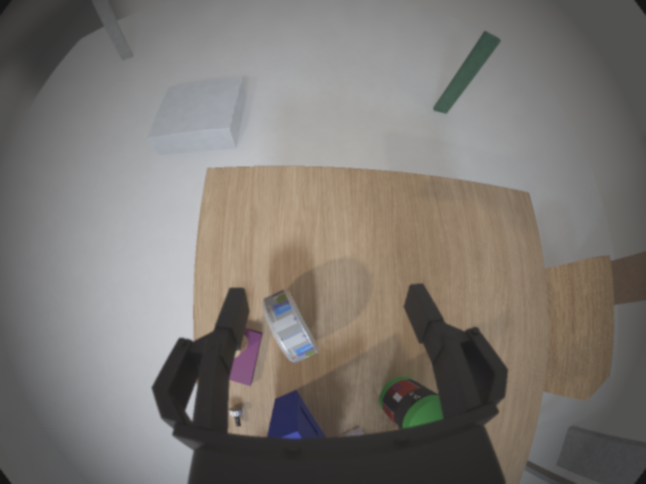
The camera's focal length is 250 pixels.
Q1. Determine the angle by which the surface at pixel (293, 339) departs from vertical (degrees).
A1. about 75°

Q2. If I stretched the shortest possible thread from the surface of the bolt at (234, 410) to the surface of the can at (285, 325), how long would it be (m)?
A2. about 0.114m

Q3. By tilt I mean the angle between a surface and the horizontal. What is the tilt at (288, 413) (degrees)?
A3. about 90°

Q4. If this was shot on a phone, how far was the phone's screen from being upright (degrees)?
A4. about 75°

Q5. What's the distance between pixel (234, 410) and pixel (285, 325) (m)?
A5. about 0.167m

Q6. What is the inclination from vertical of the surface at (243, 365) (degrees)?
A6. about 90°

